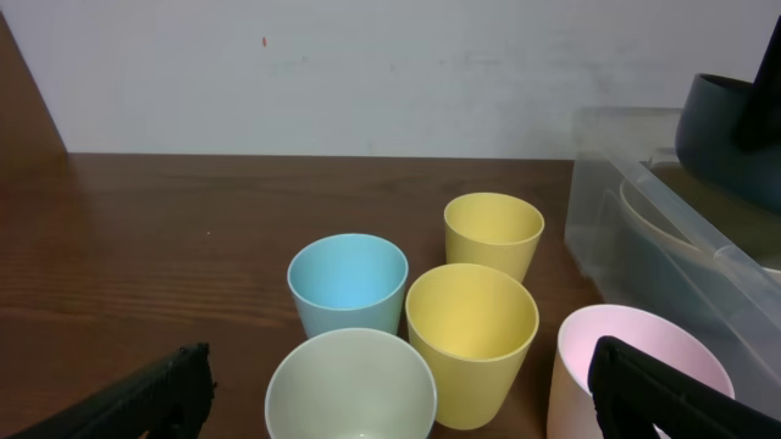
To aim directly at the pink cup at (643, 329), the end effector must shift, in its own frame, down.
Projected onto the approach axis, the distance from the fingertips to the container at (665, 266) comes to 13.7 centimeters.
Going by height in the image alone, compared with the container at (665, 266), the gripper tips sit lower.
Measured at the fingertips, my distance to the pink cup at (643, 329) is 19.2 centimeters.
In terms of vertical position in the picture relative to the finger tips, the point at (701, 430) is further down.
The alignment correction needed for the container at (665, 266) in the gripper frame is 17.1 centimeters right and 6.1 centimeters down.
